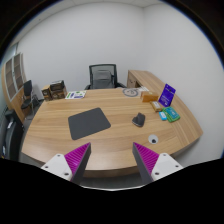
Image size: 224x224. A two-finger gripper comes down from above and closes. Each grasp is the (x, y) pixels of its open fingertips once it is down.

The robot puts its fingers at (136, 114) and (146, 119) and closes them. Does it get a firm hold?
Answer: Yes

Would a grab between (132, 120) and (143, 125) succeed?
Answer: No

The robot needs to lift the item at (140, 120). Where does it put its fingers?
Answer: [[136, 114], [145, 122]]

